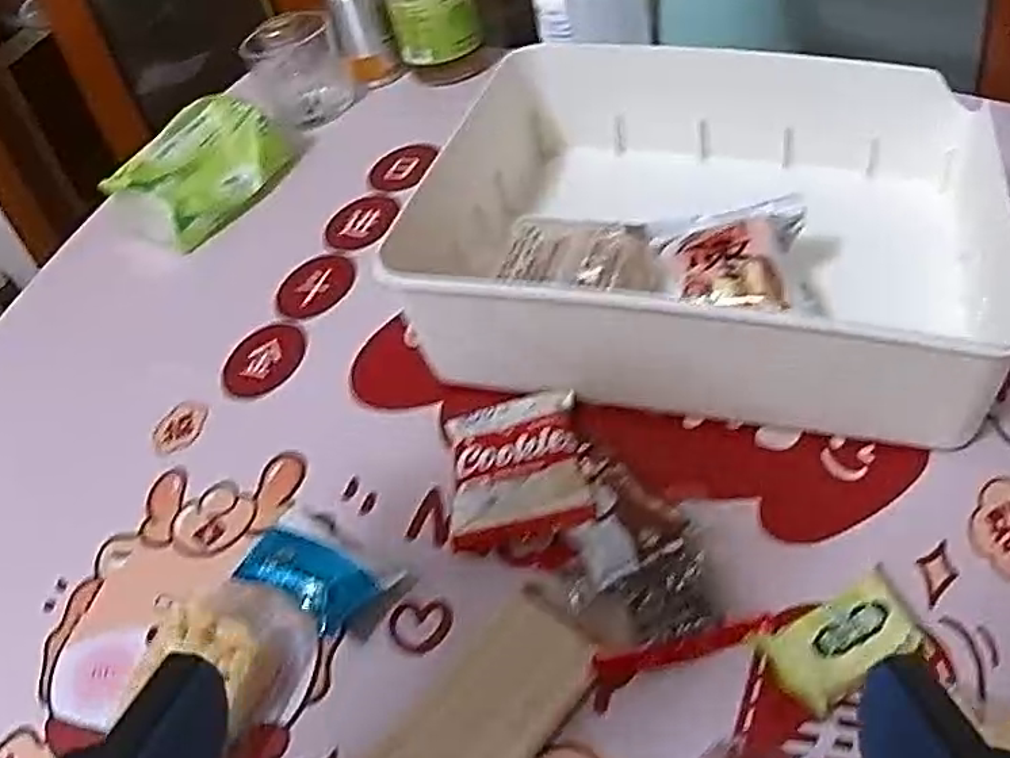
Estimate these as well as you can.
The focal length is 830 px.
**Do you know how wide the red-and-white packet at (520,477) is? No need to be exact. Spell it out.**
Six centimetres

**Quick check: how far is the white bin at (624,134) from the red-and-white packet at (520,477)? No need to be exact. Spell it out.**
Twenty-nine centimetres

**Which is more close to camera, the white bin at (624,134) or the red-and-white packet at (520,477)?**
The red-and-white packet

